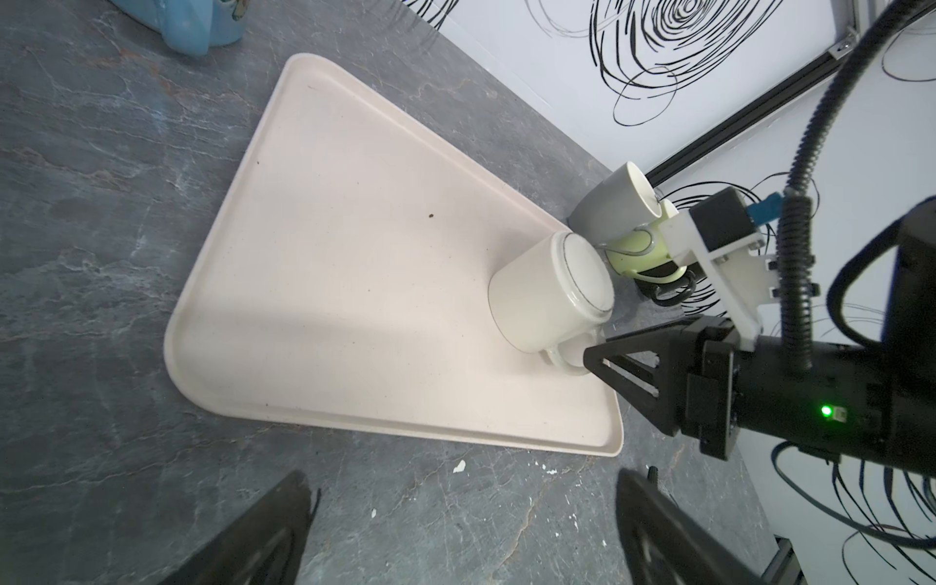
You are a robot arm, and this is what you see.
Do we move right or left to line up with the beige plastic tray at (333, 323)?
Left.
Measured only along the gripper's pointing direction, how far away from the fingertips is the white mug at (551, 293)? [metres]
0.174 metres.
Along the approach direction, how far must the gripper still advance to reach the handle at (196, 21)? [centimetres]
15.0 centimetres.
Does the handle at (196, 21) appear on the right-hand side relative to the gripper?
No.
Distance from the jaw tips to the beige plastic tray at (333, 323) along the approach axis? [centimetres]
11.6 centimetres.
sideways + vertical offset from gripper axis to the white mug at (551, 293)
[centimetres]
Right by 7.2 centimetres; down by 2.7 centimetres.
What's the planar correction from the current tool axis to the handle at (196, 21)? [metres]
Left by 0.135 metres; up by 0.131 metres.
